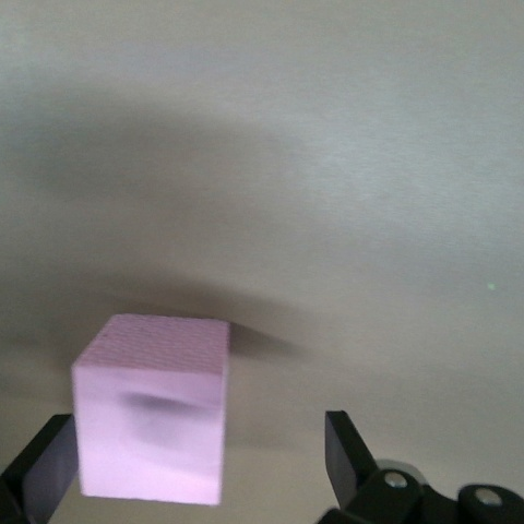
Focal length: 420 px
Operator: What's the straight-line gap from fingertip to the pink block located at (151, 376)?
Robot: about 2.5 cm
